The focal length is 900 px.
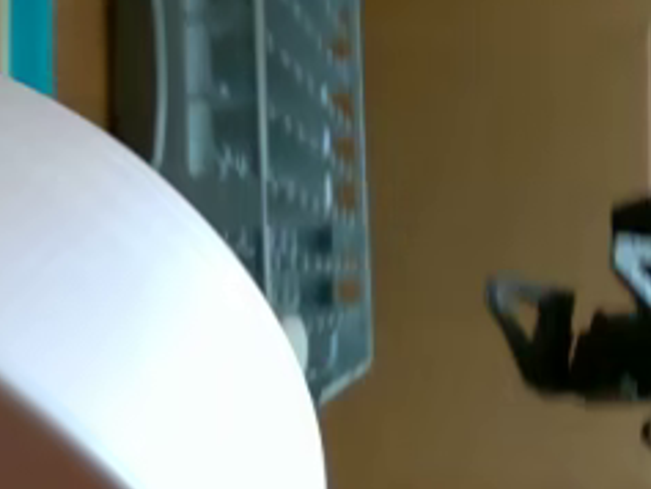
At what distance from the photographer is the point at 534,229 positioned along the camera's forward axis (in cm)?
107.6

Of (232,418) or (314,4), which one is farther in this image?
(314,4)

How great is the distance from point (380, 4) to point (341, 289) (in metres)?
0.37

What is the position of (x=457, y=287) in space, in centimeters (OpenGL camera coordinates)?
(16.0, -5.2, -108.5)

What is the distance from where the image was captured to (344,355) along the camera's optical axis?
0.91 m

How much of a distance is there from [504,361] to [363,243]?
220 mm

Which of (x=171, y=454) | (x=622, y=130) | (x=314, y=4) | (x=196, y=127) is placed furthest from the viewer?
(x=622, y=130)

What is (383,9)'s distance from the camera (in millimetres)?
1111

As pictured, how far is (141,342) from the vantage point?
7.6cm

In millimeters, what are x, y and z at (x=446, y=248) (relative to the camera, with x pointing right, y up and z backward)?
(147, -5, -1088)

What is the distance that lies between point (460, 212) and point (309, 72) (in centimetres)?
28.2

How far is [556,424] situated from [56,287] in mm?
1048

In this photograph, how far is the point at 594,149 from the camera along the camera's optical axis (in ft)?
3.50

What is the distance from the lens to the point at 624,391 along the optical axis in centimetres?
51.3

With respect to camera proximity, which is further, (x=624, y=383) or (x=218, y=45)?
(x=218, y=45)

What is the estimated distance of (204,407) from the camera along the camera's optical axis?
78 millimetres

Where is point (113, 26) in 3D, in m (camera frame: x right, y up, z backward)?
(-0.140, 0.144, -0.588)

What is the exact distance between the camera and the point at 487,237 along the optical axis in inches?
42.64

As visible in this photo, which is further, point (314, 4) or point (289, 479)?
point (314, 4)

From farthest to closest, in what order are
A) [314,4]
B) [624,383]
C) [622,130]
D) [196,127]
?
1. [622,130]
2. [314,4]
3. [196,127]
4. [624,383]

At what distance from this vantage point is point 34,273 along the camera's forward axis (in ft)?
0.24

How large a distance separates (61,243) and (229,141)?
1.643 ft
